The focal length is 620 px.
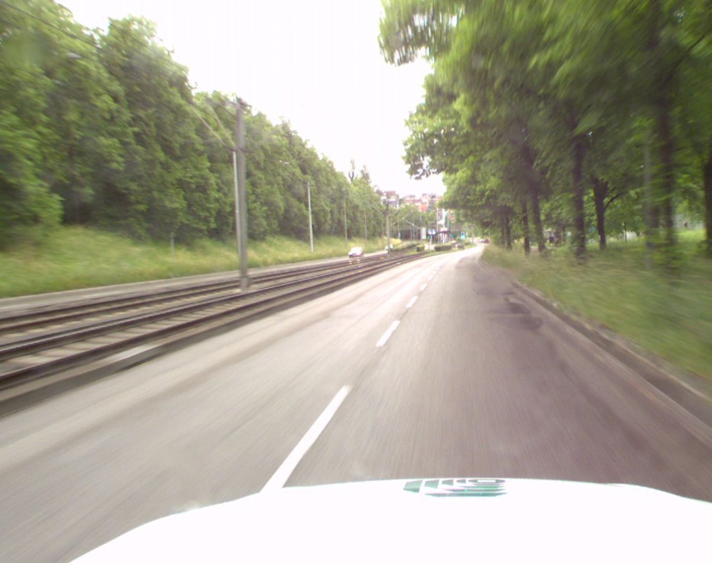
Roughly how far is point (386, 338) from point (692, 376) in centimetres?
548

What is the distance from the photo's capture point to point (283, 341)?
421 inches

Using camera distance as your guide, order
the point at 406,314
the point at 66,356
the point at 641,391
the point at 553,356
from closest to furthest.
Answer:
the point at 641,391 → the point at 553,356 → the point at 66,356 → the point at 406,314

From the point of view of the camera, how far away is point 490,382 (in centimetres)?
691

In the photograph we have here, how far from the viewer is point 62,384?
747cm

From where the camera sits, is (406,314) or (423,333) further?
(406,314)

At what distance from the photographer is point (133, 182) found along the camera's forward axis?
46.9 m

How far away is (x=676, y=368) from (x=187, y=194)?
164 feet

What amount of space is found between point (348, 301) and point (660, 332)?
38.6ft

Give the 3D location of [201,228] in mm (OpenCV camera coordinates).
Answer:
(-11878, -4262, 52059)

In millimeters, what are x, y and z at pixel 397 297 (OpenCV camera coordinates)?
(1339, 463, 18491)

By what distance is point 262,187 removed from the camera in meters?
72.5

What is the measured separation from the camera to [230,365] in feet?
28.5

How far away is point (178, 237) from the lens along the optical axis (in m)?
52.0

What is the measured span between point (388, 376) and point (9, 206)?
3057cm

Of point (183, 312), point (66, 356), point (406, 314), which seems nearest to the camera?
point (66, 356)

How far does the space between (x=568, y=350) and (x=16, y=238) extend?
3162cm

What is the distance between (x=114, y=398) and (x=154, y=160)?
42.4 metres

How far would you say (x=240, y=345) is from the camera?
10.5 m

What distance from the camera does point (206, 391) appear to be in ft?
23.4

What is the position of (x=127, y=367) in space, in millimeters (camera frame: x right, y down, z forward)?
(-2893, 1078, 8798)

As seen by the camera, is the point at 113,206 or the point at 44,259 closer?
the point at 44,259

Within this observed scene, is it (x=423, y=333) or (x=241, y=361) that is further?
(x=423, y=333)
